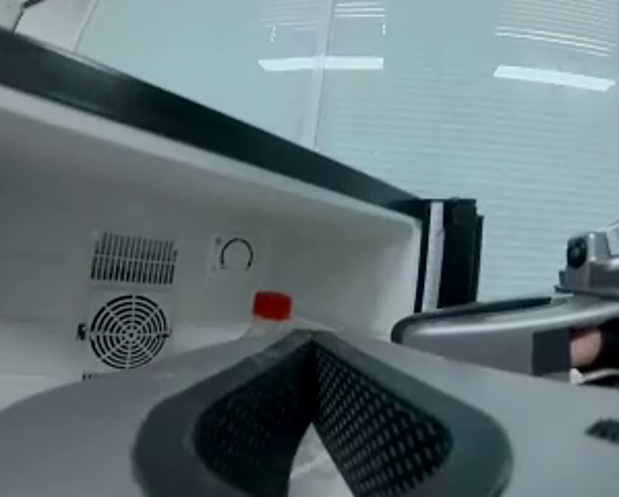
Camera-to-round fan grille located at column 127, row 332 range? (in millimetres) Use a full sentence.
The round fan grille located at column 127, row 332 sits 294 millimetres from the camera.
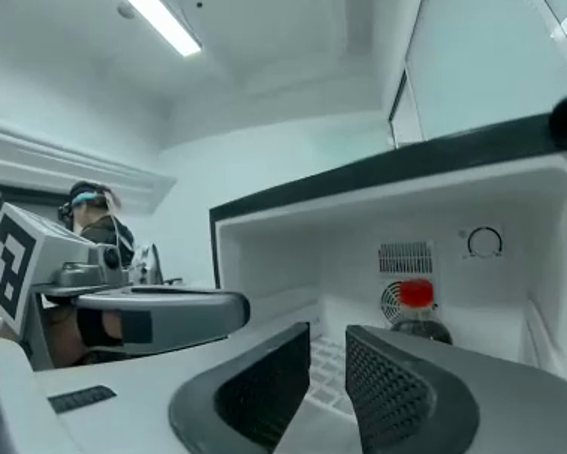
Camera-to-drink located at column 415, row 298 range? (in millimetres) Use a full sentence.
The drink located at column 415, row 298 sits 164 millimetres from the camera.
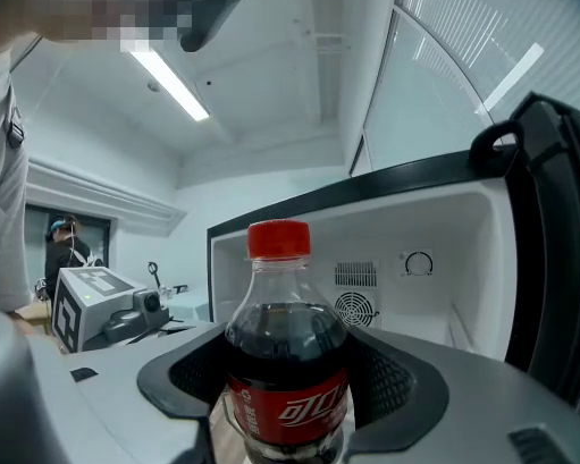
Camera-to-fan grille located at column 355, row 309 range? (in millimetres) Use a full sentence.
The fan grille located at column 355, row 309 sits 299 millimetres from the camera.
